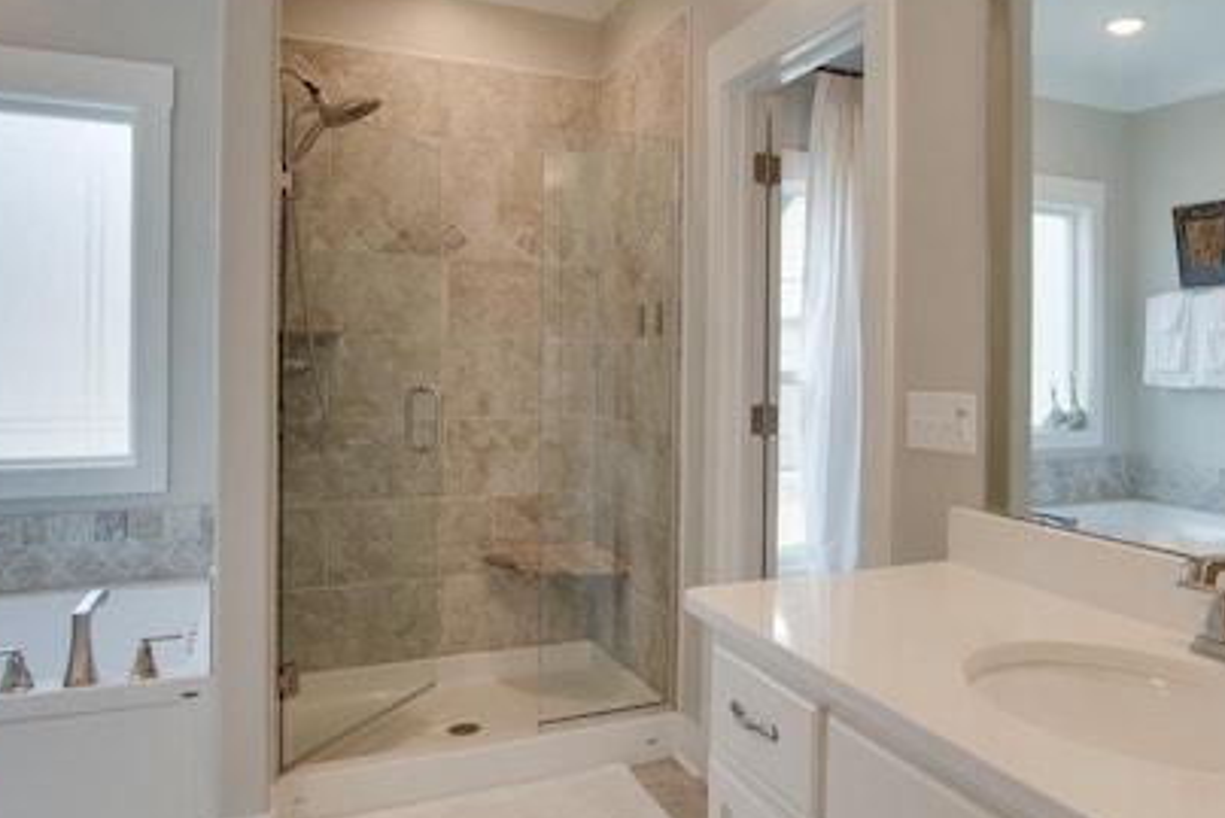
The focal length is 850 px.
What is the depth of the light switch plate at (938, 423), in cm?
166.7
